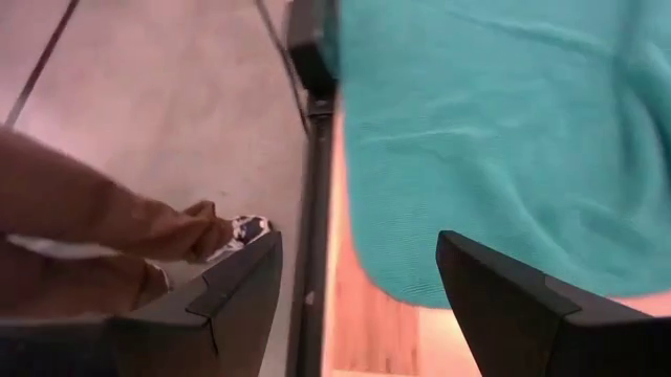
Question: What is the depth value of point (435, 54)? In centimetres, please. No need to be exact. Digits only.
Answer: 26

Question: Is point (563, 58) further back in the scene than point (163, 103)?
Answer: No.

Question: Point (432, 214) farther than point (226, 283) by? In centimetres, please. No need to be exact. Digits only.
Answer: 14

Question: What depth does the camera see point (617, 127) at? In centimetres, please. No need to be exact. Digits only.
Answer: 20

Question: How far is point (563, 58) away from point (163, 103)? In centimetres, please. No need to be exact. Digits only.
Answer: 153

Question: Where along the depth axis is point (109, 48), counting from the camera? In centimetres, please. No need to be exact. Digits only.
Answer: 170

